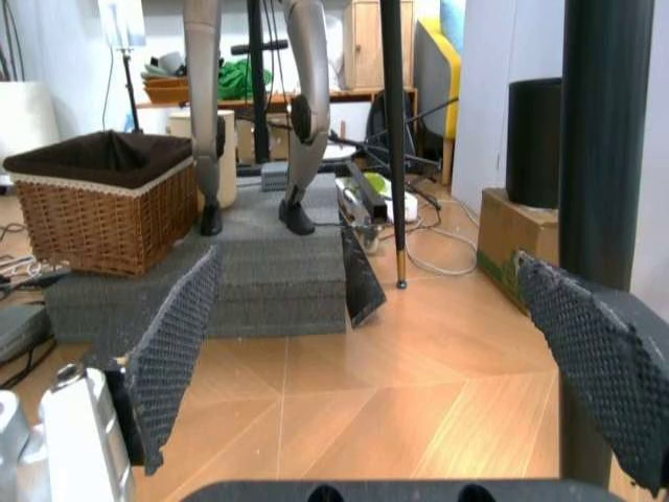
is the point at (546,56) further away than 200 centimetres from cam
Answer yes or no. No
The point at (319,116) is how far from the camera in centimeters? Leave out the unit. 88.7
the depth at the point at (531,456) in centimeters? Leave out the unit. 56.7
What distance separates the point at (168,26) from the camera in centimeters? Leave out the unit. 214.5
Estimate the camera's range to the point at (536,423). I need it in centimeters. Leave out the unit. 61.9
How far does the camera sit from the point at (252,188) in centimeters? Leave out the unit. 151.8
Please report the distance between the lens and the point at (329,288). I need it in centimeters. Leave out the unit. 83.6
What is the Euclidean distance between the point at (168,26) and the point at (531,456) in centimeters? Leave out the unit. 249.3
